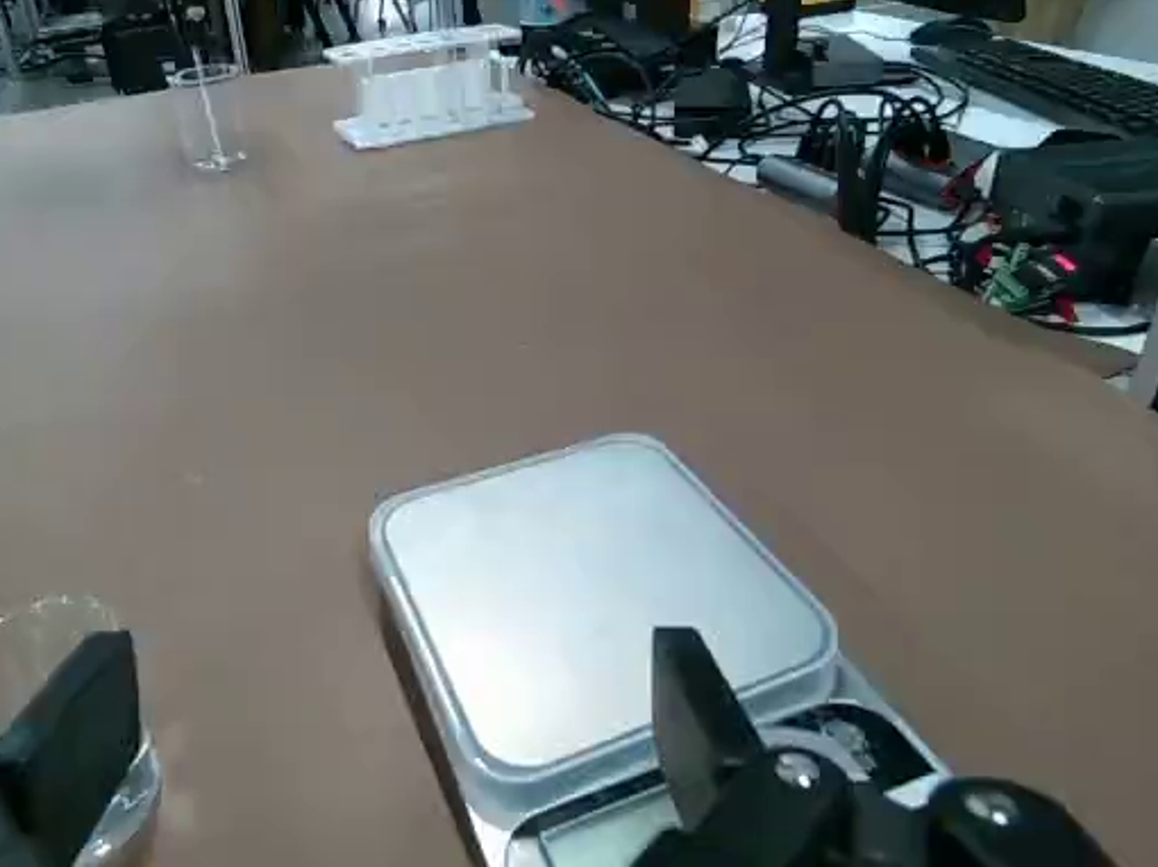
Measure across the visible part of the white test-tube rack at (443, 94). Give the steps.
Real span ≈ 11.6 cm
Edges: (420, 35), (436, 138)
Span in the image = √((436 - 420)² + (138 - 35)²) = 104 px
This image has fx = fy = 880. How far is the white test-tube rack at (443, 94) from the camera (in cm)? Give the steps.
Distance = focal length × real span / span in the image = 880 × 11.6 / 104 = 98.2 cm
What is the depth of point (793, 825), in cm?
8.7
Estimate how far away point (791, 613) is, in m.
0.319
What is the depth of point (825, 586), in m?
0.372
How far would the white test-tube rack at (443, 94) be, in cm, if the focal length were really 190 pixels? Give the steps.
Distance = focal length × real span / span in the image = 190 × 11.6 / 104 = 21.2 cm
